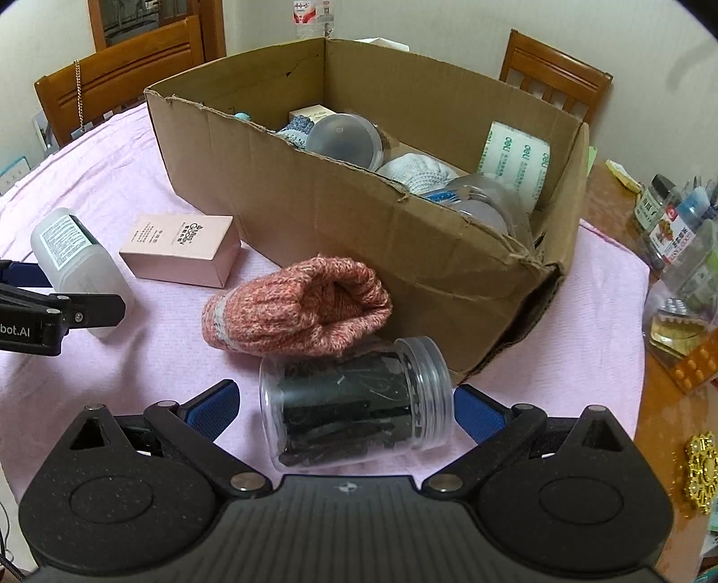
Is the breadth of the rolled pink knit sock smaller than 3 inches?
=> Yes
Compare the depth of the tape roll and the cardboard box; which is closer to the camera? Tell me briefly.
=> The cardboard box is closer to the camera.
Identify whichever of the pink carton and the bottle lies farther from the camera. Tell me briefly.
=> Farther: the pink carton
